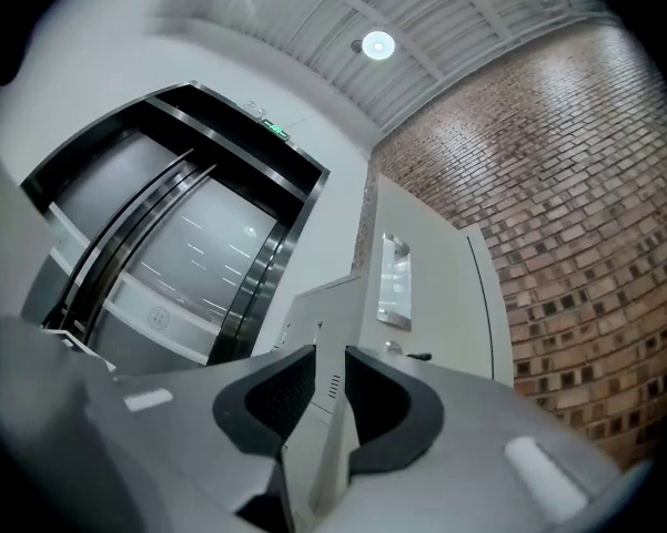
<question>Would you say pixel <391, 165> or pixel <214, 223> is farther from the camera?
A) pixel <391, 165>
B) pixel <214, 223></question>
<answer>A)</answer>
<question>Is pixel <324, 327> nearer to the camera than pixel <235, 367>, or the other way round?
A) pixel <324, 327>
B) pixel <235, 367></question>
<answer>B)</answer>
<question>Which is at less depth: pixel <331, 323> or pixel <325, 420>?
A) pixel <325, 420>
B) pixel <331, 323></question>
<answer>A)</answer>
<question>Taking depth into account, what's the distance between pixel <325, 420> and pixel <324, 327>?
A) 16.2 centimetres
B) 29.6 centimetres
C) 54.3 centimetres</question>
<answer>B)</answer>
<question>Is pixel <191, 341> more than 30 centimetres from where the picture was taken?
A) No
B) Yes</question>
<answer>B)</answer>
